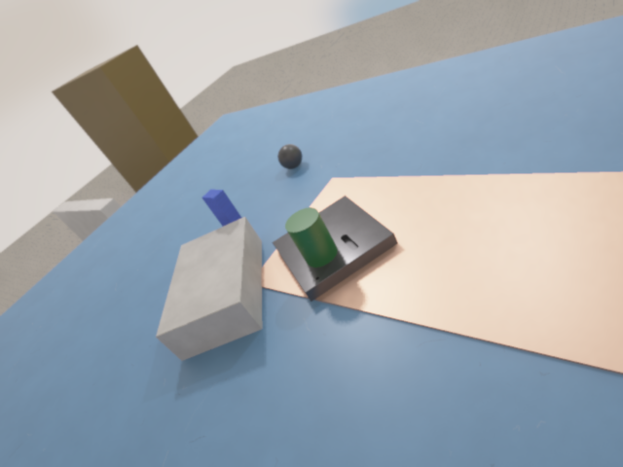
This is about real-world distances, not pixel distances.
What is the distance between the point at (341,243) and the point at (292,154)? ~26 cm.
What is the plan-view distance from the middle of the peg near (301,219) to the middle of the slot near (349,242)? ~3 cm.
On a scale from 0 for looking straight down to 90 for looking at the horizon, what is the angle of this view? ~56°.
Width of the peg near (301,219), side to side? ~4 cm.
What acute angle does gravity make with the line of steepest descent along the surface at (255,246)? ~0°.
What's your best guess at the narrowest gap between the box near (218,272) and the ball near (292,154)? ~17 cm.
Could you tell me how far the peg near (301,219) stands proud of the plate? ~5 cm.
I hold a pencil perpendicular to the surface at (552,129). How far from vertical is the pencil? ~0°.
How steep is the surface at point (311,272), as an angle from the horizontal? ~1°.
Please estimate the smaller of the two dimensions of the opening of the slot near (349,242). ~1 cm.
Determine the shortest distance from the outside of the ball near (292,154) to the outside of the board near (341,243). ~17 cm.
